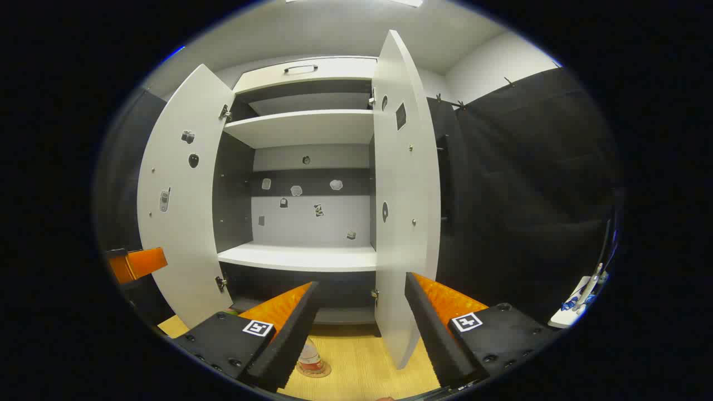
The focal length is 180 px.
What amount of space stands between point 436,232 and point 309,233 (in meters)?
0.619

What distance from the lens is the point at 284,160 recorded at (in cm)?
70.0

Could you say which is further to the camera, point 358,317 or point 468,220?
point 468,220

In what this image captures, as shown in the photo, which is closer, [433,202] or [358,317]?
[433,202]

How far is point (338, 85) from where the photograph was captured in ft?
1.633

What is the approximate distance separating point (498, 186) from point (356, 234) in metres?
0.885

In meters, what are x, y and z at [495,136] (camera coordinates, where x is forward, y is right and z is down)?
(0.787, 0.860, -0.487)

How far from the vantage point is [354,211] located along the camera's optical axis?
0.743 meters

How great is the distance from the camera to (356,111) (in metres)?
0.450

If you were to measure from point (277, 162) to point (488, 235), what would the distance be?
1.244m

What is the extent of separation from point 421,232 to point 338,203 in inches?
22.22

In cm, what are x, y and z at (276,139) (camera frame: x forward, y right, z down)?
(60.1, -31.4, -28.8)

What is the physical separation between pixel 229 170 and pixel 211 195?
0.470ft

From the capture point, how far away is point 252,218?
0.667m

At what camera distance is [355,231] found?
0.743m

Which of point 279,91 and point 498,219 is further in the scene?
point 498,219

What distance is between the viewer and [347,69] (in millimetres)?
447

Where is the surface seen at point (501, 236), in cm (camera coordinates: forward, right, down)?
(78.6, 84.9, 21.0)

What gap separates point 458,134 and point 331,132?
0.929 meters

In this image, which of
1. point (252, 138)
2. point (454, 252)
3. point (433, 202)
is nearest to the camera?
point (433, 202)

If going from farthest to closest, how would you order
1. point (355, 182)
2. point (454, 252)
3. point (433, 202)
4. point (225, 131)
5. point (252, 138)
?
1. point (454, 252)
2. point (355, 182)
3. point (252, 138)
4. point (225, 131)
5. point (433, 202)

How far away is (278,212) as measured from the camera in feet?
2.287

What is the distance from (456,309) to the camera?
3.01 inches
